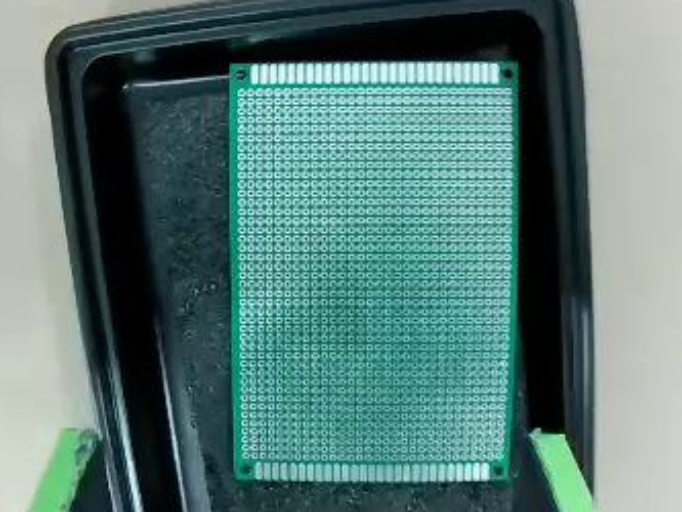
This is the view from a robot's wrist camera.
400 mm — is the spot at pixel [240, 158] closer than that to the camera?
A. Yes B. No

A.

What's the range from the camera to the shallow black rectangular tray at [89, 322]?
A. 193 mm B. 488 mm C. 307 mm D. 121 mm

A.

How far is the spot at pixel [586, 449] to the shallow black rectangular tray at [89, 322]?
A. 284 mm B. 142 mm C. 568 mm

B.

